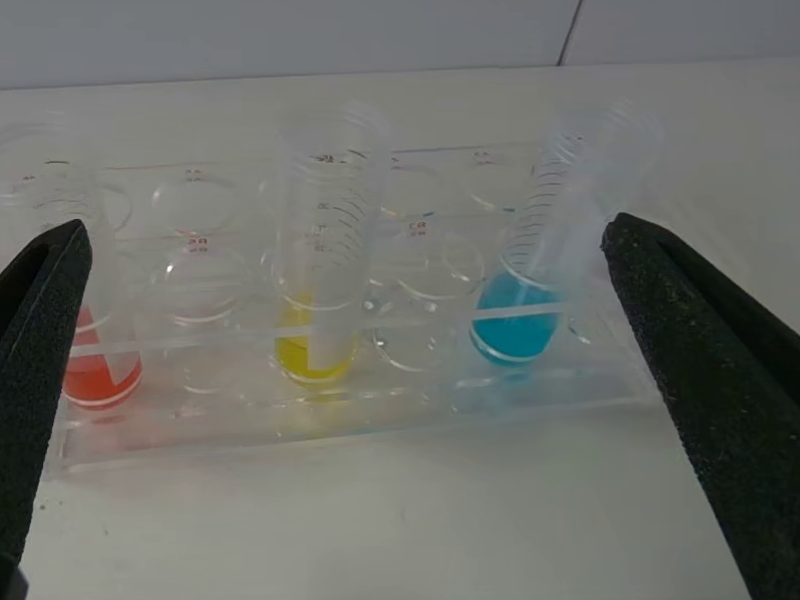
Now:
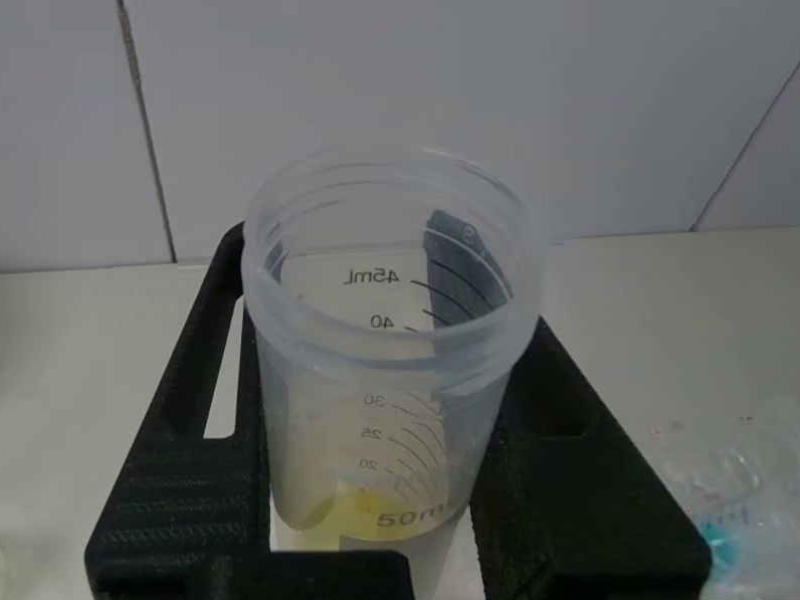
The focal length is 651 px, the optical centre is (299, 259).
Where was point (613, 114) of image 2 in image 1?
out of view
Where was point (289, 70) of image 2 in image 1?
out of view
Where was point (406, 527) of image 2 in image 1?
moved
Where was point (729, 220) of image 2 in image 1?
[586, 47]
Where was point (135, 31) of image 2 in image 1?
out of view
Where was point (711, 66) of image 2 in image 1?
out of view
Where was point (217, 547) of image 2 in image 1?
on the gripper
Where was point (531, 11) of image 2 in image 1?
out of view
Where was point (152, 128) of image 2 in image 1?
out of view
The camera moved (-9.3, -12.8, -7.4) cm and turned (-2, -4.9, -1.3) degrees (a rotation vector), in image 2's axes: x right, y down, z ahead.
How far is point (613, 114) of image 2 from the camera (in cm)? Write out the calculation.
Same point in image 1: out of view, so can't triangulate
Estimated depth ≈ 41.1 cm
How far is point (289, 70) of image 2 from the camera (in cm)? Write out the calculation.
Same point in image 1: out of view, so can't triangulate
Estimated depth ≈ 36.7 cm
